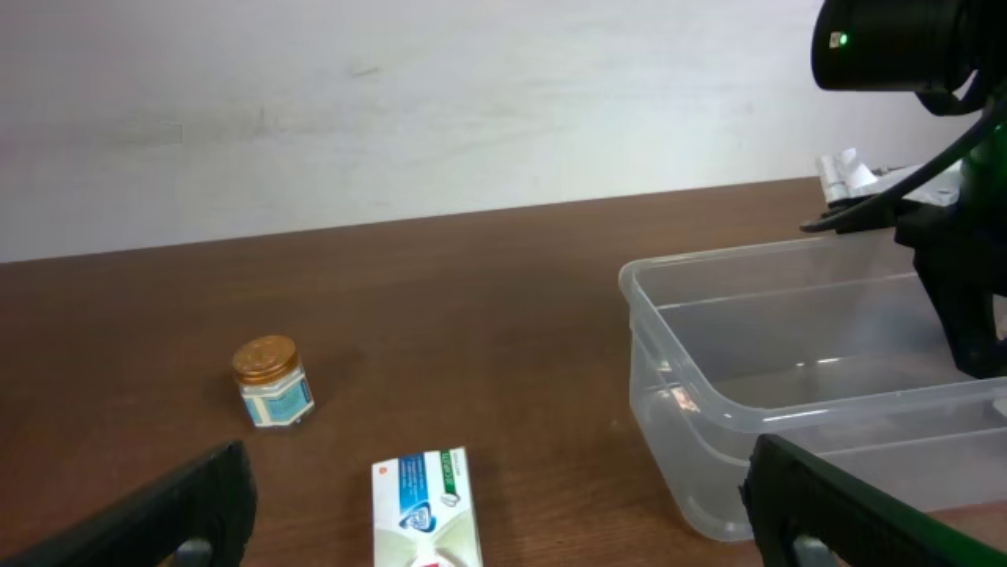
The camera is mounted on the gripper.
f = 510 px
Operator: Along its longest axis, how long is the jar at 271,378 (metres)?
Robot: 0.059
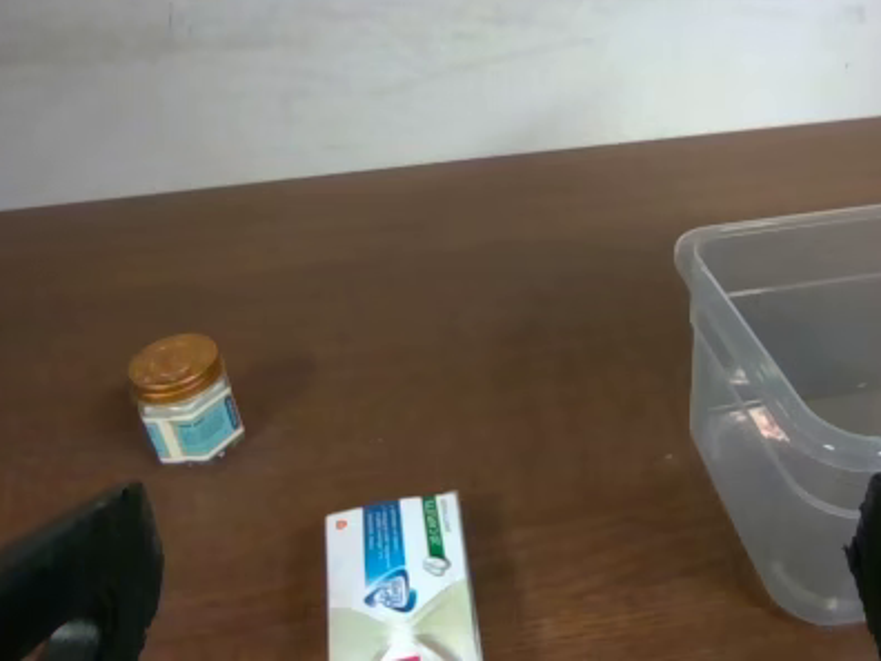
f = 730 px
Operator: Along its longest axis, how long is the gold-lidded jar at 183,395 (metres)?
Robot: 0.057
